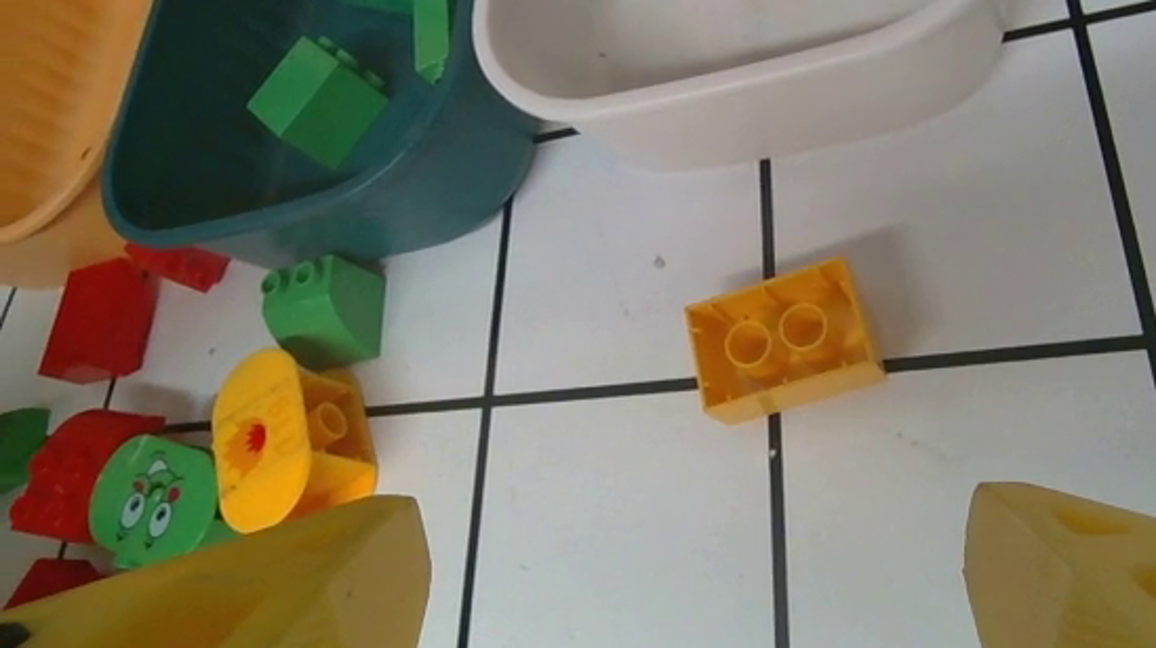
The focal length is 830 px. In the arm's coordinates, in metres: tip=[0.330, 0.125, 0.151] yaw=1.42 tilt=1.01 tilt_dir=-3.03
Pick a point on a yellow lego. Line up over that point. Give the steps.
Yellow lego: at (784, 339)
Where the gripper would land: (908, 609)
Gap right in the picture: about -0.020 m
Gap up in the picture: about 0.067 m
Picture right, in the arm's axes = (cos(yaw), sin(yaw)) = (cos(1.42), sin(1.42)) = (0.150, 0.989)
Picture up, in the arm's axes = (-sin(yaw), cos(yaw)) = (-0.989, 0.150)
Move = gap right * picture right + gap up * picture up = -0.020 * (0.150, 0.989) + 0.067 * (-0.989, 0.150) = (-0.069, -0.010) m
Target = tip + move = (0.330, 0.125) + (-0.069, -0.010) = (0.261, 0.115) m
Length of the move = sqrt((-0.069)^2 + (-0.010)^2) = 0.070 m
Lined up already (within 0.02 m)? 0.070 >= 0.02, so no
